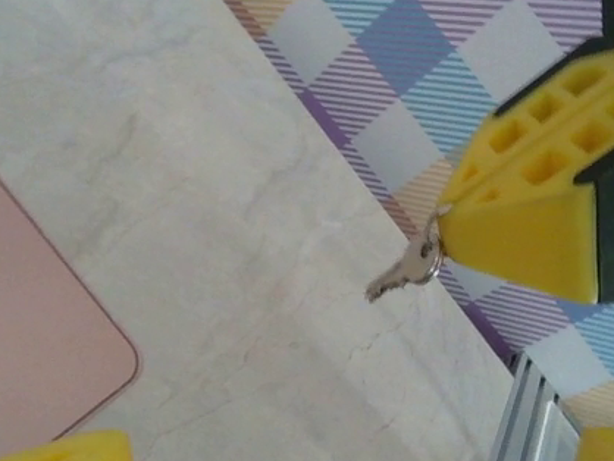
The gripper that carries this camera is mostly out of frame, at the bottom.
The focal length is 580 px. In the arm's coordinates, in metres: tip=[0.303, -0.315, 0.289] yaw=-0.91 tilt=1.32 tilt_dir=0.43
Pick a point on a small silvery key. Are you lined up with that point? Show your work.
Small silvery key: at (417, 267)
Going straight down, the gripper lands: below the image
Offset right in the image: about 0.030 m
Offset up in the image: about 0.065 m
Image right, in the arm's axes = (cos(yaw), sin(yaw)) = (cos(-0.91), sin(-0.91)) = (0.614, -0.790)
Image up, in the arm's axes = (-sin(yaw), cos(yaw)) = (0.790, 0.614)
Move = offset right * image right + offset up * image up = 0.030 * (0.614, -0.790) + 0.065 * (0.790, 0.614) = (0.070, 0.016) m
Goal = tip + move = (0.303, -0.315) + (0.070, 0.016) = (0.373, -0.299) m
Distance to move = sqrt(0.070^2 + 0.016^2) = 0.072 m
Lined up (within 0.02 m)? 0.072 >= 0.02, so no
